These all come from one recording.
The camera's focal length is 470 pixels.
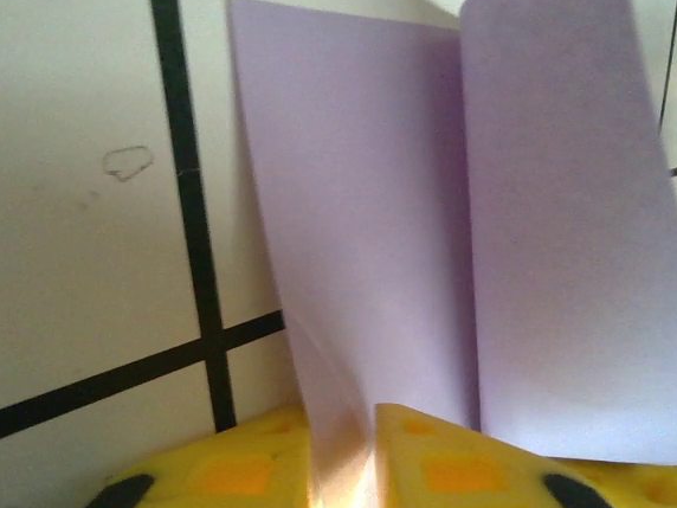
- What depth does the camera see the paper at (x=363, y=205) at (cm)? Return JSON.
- {"value_cm": 9.0}
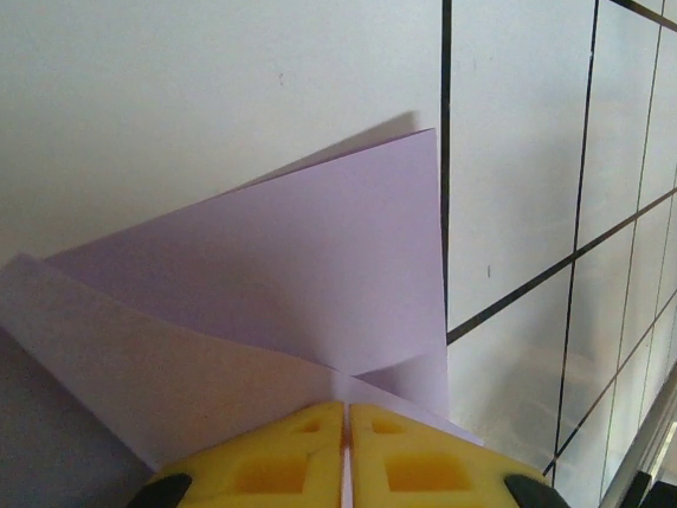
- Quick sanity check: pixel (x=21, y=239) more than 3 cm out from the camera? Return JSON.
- {"value": true}
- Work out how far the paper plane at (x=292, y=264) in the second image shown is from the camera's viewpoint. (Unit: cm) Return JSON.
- {"value_cm": 8.3}
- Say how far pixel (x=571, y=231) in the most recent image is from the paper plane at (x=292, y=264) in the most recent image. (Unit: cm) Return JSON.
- {"value_cm": 14.5}
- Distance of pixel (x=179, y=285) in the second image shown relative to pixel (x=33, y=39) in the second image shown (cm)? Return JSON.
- {"value_cm": 3.4}
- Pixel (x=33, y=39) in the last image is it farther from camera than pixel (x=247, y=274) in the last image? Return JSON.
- {"value": false}
